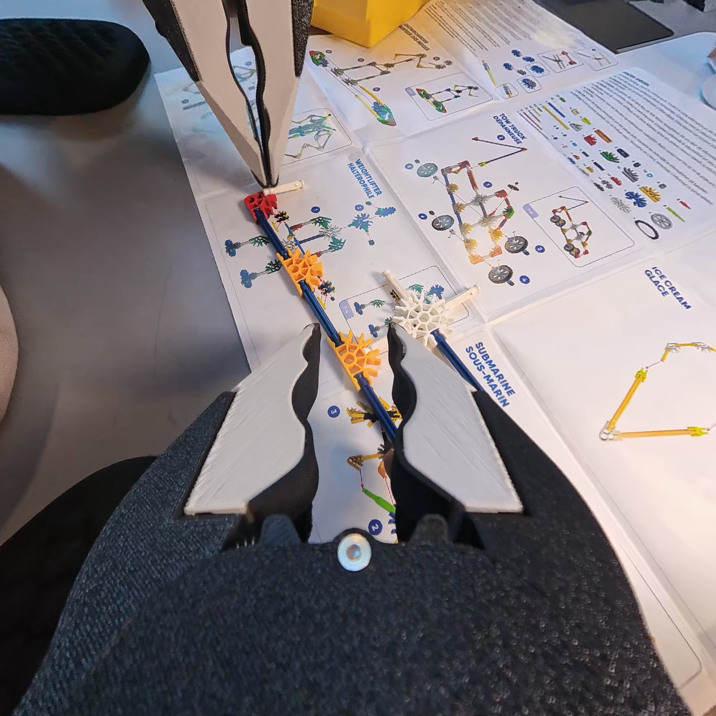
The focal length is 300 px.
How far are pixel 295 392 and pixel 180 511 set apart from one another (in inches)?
1.64

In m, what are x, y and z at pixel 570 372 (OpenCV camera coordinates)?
(0.127, 0.009, 0.179)

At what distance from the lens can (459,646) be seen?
42mm

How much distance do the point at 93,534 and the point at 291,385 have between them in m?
0.122

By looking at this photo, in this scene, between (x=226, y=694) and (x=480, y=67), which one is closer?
(x=226, y=694)

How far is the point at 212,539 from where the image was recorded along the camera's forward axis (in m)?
0.057

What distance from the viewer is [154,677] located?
39 mm

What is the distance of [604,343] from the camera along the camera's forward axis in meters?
0.186

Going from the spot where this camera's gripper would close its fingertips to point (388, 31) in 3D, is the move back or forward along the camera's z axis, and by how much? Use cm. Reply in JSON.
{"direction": "forward", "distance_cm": 16.9}

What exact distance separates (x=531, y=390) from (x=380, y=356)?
0.296ft

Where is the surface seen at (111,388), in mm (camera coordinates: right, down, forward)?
(-145, 18, 177)

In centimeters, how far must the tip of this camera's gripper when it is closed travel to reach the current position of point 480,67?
33.7

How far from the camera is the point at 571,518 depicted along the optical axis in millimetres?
61

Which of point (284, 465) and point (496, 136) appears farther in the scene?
point (496, 136)

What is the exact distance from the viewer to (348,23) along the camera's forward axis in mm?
303

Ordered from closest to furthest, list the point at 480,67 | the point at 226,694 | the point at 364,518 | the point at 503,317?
the point at 226,694 < the point at 364,518 < the point at 503,317 < the point at 480,67

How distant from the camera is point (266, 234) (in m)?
0.218

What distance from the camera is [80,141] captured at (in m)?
0.261

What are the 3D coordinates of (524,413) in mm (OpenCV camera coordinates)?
(95, 31, 170)

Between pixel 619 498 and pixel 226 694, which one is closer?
pixel 226 694

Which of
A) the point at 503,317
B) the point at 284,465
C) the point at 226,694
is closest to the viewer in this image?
the point at 226,694

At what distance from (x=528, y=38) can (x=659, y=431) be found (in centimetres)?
41.1

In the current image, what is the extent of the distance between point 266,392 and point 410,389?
0.150ft

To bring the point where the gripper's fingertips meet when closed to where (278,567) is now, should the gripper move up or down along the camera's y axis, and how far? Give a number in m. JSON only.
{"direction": "down", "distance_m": 0.049}

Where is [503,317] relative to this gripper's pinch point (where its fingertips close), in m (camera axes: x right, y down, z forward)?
(0.094, -0.012, 0.042)

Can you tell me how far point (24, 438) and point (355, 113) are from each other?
1.120ft

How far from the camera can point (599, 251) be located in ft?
0.700
